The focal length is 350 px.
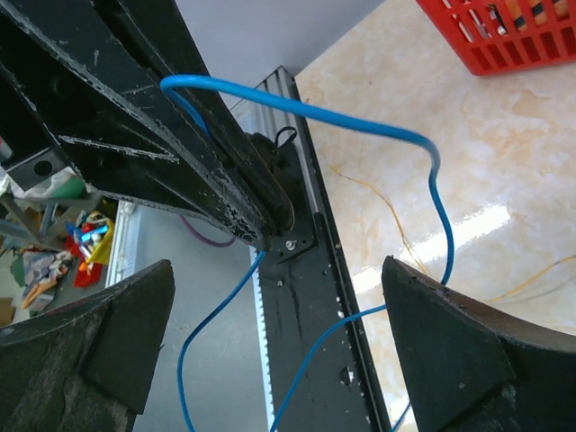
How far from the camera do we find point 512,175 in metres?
0.335

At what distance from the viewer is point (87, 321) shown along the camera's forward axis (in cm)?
8.3

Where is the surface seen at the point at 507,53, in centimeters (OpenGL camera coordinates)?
(21.3, 16.1, -33.9)

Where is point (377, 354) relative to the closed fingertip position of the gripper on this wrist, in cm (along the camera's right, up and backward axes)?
(9.5, -11.7, -20.8)

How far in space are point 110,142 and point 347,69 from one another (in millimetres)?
512

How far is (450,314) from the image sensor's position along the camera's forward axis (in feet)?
0.298

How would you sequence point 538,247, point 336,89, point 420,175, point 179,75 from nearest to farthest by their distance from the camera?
point 179,75
point 538,247
point 420,175
point 336,89

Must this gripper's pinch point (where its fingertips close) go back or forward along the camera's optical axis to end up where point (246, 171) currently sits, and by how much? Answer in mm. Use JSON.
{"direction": "back", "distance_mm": 48}

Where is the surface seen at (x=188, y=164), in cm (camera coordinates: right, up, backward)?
(-3.1, 1.7, -10.9)

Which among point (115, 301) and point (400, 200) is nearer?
point (115, 301)

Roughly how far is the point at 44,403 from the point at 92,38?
0.084 m

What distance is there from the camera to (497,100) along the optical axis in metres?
0.374

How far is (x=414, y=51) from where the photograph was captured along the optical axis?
47.8 centimetres

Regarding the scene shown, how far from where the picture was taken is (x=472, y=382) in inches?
3.16

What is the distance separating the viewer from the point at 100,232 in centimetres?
247.0

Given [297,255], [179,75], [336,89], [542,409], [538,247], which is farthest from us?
[336,89]

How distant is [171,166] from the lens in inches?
4.60

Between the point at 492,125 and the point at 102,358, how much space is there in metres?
0.406

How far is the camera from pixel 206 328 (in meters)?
0.536

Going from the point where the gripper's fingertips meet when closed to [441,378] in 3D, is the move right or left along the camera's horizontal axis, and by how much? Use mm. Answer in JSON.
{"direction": "right", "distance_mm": 46}

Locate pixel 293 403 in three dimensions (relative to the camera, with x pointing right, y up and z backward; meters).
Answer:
(0.007, -0.205, -0.390)

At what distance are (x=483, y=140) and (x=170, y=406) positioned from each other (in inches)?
21.64

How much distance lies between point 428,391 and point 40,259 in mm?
3295

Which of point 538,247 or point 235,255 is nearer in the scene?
point 538,247

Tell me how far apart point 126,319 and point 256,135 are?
353 mm

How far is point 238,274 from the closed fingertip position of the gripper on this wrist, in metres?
0.398

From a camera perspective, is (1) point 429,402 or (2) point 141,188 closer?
(1) point 429,402
